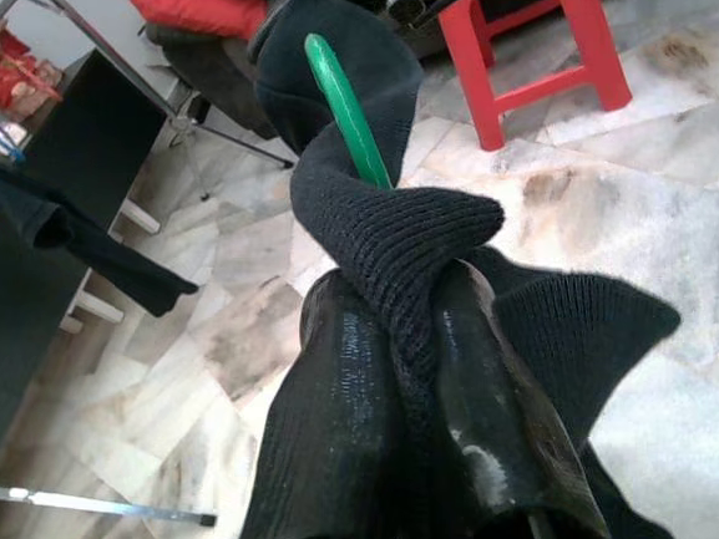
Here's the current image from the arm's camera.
Between the spot at pixel 545,162 and the spot at pixel 371,331, which is nearer the lens? The spot at pixel 371,331, by the look of it.
Between the spot at pixel 344,201 and the spot at pixel 227,309, which is nearer the lens? The spot at pixel 344,201, by the look of it.
Between the spot at pixel 673,172 and the spot at pixel 560,443, which is nearer the lens? The spot at pixel 560,443, by the look of it.
How far back from the lens is the spot at pixel 522,130? Roughly is fine. The spot at pixel 522,130 sits about 46 in away.
What is the true 3D distance from the spot at pixel 673,172 to the spot at pixel 522,130? Roughly is fine. ~14 in
how far is it the spot at pixel 344,201 to the spot at pixel 545,162
Roughly is fine. Estimated: 44 in.
Between the spot at pixel 371,331 and the spot at pixel 227,309, what's the distance? Roughly is fine. About 52 in, straight-line.
